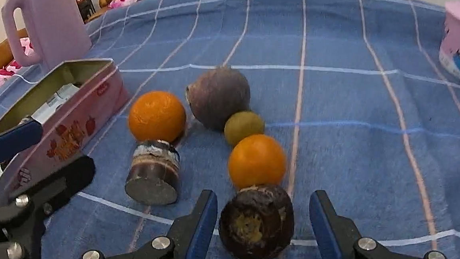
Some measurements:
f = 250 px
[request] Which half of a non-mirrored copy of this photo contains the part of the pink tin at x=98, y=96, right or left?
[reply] left
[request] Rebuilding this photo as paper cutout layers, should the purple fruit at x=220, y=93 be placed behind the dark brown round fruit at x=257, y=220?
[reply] yes
